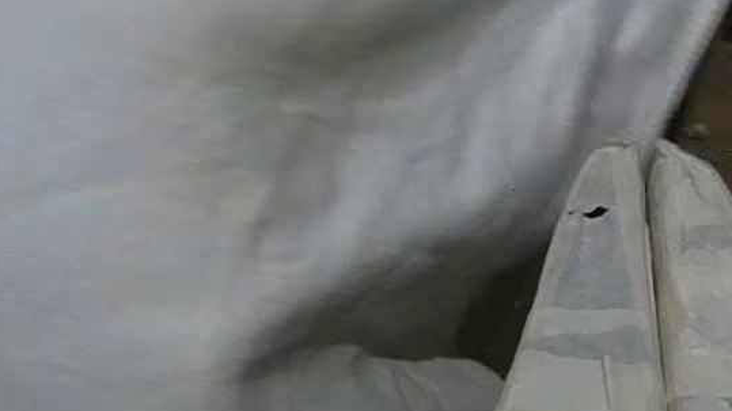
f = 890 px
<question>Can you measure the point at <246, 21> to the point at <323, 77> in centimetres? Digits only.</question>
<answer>1.7</answer>
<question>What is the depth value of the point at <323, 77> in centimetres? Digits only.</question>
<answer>16.2</answer>
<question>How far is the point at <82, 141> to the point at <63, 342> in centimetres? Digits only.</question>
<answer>3.2</answer>
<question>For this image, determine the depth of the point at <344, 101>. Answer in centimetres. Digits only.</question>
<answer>16.6</answer>
